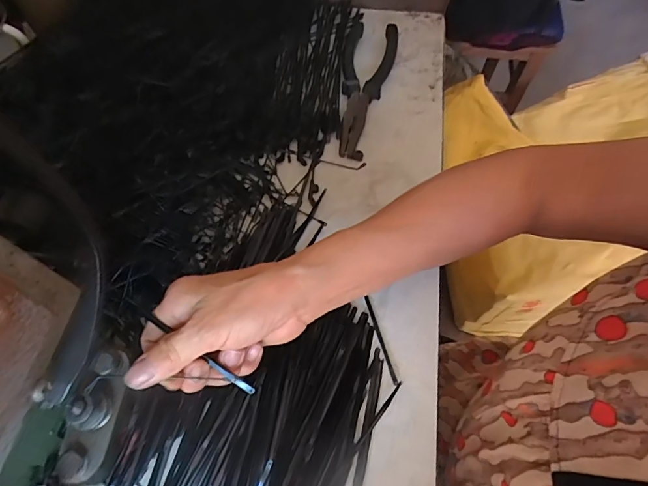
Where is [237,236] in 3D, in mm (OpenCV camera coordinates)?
(-76, -5, 368)

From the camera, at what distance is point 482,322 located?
3.205 ft

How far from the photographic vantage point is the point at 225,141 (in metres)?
0.39

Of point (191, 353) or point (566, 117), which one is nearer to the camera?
point (191, 353)

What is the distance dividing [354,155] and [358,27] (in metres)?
0.18

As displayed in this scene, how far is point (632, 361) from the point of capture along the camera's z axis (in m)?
0.20

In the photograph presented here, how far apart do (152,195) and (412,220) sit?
210 millimetres

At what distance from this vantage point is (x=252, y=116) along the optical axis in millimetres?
392

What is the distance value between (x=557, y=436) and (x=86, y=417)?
27.1 centimetres

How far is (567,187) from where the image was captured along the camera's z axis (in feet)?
0.91

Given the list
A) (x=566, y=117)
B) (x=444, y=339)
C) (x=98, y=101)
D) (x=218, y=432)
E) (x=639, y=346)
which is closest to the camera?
(x=639, y=346)

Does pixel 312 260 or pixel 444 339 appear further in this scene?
pixel 444 339

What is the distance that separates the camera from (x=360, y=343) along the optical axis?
0.33 meters

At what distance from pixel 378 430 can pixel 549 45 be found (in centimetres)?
93.1

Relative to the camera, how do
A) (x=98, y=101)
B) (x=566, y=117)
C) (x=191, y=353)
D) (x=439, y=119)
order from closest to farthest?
(x=191, y=353)
(x=98, y=101)
(x=439, y=119)
(x=566, y=117)

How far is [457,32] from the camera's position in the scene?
1004 mm

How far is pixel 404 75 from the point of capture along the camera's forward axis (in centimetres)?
46.0

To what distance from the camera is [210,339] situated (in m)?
0.24

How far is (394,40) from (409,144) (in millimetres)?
130

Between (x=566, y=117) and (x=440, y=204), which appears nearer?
(x=440, y=204)

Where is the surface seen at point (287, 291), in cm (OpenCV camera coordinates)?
(-2.1, 2.8, 24.4)

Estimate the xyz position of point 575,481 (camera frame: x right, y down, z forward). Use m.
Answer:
(0.123, 0.117, 0.204)

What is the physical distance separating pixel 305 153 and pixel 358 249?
0.17 m
